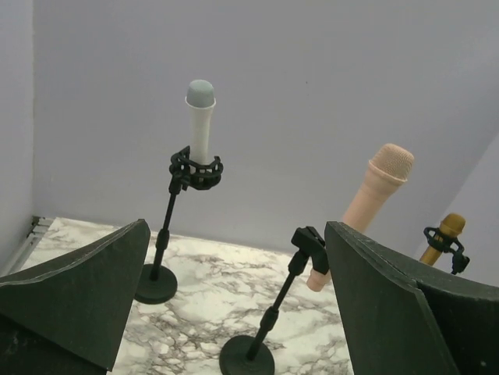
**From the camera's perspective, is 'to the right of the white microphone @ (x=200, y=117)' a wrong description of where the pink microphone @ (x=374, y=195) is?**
No

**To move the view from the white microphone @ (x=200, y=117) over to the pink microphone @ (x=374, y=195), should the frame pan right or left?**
Right

